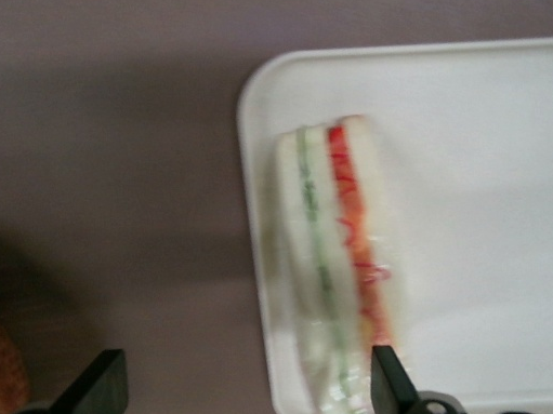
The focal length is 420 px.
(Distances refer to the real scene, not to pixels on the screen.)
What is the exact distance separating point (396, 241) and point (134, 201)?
0.528ft

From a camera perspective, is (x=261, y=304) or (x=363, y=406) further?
(x=261, y=304)

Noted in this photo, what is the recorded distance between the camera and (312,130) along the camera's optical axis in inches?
9.10

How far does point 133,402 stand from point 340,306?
214mm

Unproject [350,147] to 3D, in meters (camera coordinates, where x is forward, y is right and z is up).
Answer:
(0.223, 0.040, 0.032)

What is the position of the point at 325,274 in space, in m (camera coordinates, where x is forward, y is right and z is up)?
(0.199, 0.023, -0.032)

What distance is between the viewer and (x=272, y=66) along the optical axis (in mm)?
219

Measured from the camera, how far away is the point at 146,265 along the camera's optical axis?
27.4 cm

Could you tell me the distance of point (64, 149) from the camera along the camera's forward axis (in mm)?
246

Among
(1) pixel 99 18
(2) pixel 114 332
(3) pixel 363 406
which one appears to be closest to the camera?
(3) pixel 363 406

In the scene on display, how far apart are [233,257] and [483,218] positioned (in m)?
0.157

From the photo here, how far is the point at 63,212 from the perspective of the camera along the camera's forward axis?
0.261 metres

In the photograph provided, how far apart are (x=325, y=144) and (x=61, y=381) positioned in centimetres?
26.1

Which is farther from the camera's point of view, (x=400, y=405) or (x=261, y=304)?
(x=261, y=304)

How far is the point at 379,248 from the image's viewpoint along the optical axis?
200mm

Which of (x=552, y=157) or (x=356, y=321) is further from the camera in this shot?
(x=552, y=157)

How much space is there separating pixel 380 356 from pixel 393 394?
2.1 cm

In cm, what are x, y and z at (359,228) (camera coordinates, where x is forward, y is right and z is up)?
(20.3, 4.1, -1.1)

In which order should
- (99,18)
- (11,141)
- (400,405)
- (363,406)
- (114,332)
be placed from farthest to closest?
(114,332), (11,141), (99,18), (363,406), (400,405)

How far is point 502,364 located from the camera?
0.950ft

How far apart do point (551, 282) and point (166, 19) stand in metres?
0.280

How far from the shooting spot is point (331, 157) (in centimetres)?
22.2

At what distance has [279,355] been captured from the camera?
0.292 m
